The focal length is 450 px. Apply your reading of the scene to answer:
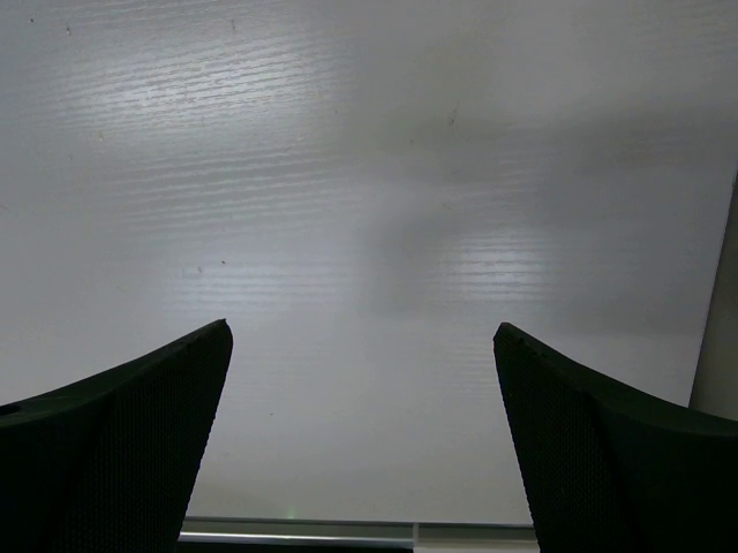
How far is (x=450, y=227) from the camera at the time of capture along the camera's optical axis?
219 millimetres

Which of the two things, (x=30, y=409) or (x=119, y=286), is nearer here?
(x=30, y=409)

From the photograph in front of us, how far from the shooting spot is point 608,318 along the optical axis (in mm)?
230

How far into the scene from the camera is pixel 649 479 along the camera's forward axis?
6.4 cm

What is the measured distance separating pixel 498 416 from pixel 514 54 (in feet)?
0.63

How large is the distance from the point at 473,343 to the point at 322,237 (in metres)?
0.10

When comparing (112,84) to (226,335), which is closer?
(226,335)

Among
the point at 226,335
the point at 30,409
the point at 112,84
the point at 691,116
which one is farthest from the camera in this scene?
the point at 112,84

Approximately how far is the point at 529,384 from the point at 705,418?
4.4 centimetres

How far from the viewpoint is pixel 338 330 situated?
0.25 meters

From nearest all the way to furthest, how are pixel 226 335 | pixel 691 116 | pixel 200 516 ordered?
1. pixel 226 335
2. pixel 691 116
3. pixel 200 516

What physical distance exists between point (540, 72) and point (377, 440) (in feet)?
0.73

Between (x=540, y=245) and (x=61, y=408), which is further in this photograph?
(x=540, y=245)

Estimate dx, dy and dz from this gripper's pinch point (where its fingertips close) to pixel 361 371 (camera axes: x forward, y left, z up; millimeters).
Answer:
(112, 4, -37)

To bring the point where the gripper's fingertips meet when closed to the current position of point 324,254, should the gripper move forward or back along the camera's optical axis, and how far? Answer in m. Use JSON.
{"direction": "forward", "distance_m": 0.083}

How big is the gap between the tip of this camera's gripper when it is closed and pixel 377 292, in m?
0.09

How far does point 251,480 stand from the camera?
1.019 ft

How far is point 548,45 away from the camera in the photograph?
0.18 m

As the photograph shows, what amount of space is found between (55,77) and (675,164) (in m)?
0.28

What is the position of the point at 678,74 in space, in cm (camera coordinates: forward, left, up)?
(18.1, -12.1, 8.1)

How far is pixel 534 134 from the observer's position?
0.645ft

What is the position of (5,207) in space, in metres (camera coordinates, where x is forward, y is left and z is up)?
(0.241, 0.202, 0.035)

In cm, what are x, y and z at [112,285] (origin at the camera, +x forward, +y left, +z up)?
(25.5, 15.1, -0.7)

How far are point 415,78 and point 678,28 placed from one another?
4.07 inches

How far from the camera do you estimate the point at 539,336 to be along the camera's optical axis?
239 mm

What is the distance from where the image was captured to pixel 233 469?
1.011ft

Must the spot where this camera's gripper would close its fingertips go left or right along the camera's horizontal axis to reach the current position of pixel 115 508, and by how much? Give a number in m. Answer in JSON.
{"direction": "left", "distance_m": 0.044}
